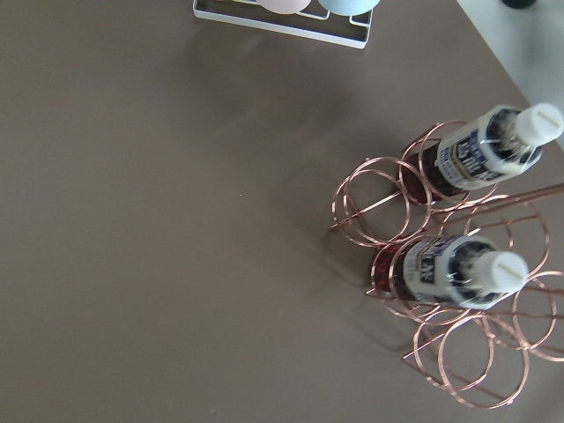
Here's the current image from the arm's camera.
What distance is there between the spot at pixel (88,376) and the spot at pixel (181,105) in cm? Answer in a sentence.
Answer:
The estimated distance from the spot at pixel (181,105) to the spot at pixel (88,376) is 33.8 centimetres.
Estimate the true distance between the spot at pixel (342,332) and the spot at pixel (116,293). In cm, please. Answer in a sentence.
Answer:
The segment joining the spot at pixel (342,332) and the spot at pixel (116,293) has a length of 27.2 centimetres.
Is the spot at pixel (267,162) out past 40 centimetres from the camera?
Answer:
Yes
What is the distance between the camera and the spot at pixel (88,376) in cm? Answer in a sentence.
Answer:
The spot at pixel (88,376) is at a depth of 46.5 centimetres.
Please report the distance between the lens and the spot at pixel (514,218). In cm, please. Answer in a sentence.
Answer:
The depth of the spot at pixel (514,218) is 53.5 centimetres.
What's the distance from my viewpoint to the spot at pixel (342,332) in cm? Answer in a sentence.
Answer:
The estimated depth of the spot at pixel (342,332) from the camera is 49.7 centimetres.
